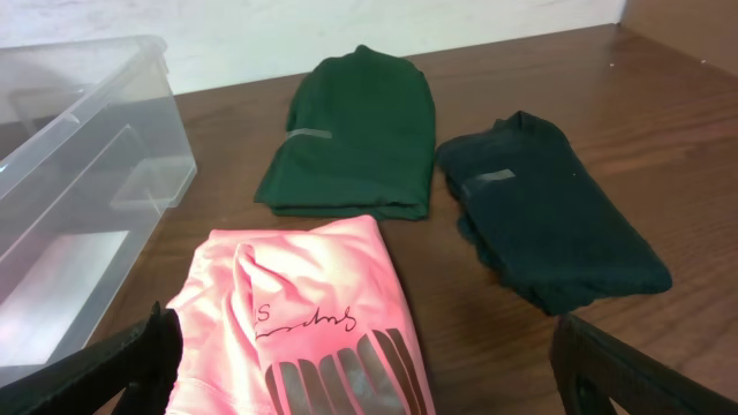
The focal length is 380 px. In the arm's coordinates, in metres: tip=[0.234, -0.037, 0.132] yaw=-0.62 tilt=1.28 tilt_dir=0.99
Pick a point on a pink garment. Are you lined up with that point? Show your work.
Pink garment: pixel (298, 332)
Where the gripper would land if it went straight down: below the image
Offset right in the image ≈ -0.051 m
Offset up in the image ≈ 0.061 m
Image right, in the arm's axes = (cos(yaw), sin(yaw)) = (cos(-0.62), sin(-0.62)) = (0.814, -0.581)
Image up, in the arm's axes = (-sin(yaw), cos(yaw)) = (0.581, 0.814)
Move = offset right × image right + offset up × image up = -0.051 × (0.814, -0.581) + 0.061 × (0.581, 0.814) = (-0.006, 0.079) m
New position = tip + move = (0.234, -0.037) + (-0.006, 0.079) = (0.228, 0.042) m
Length of the move = √((-0.006)² + 0.079²) = 0.079 m
Lined up (within 0.02 m)? 0.079 ≥ 0.02, so no
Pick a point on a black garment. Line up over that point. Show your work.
Black garment: pixel (551, 235)
Where the gripper would land if it went straight down: below the image
Offset right in the image ≈ 0.108 m
Offset up in the image ≈ 0.122 m
Image right, in the arm's axes = (cos(yaw), sin(yaw)) = (cos(-0.62), sin(-0.62)) = (0.814, -0.581)
Image up, in the arm's axes = (-sin(yaw), cos(yaw)) = (0.581, 0.814)
Move = offset right × image right + offset up × image up = 0.108 × (0.814, -0.581) + 0.122 × (0.581, 0.814) = (0.159, 0.037) m
New position = tip + move = (0.234, -0.037) + (0.159, 0.037) = (0.393, 0.000) m
Length of the move = √(0.159² + 0.037²) = 0.163 m
Lined up already (within 0.02 m)? 0.163 ≥ 0.02, so no
